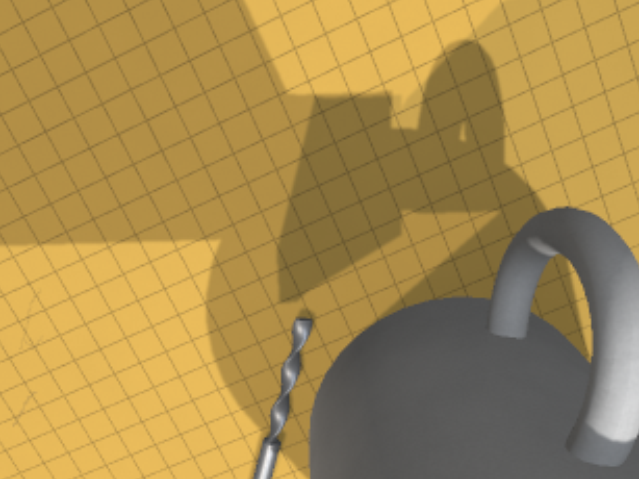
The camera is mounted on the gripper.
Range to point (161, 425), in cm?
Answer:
22.9 cm
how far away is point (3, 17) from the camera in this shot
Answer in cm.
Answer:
20.2 cm
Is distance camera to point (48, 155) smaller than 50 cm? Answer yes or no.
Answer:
yes
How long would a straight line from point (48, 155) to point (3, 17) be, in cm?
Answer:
3.5 cm
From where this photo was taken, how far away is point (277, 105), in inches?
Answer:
8.2 in
